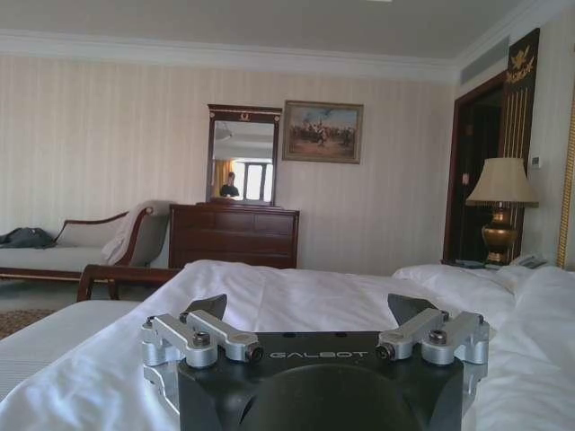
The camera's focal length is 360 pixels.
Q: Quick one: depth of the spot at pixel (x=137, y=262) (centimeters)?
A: 307.9 cm
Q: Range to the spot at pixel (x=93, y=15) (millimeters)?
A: 3107 mm
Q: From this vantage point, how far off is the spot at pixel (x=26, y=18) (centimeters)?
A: 322.1 cm
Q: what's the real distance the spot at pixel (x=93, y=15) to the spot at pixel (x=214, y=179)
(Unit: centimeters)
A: 177.3 cm
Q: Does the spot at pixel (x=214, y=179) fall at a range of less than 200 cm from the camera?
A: nope
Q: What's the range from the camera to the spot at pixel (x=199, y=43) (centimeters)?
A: 355.9 cm
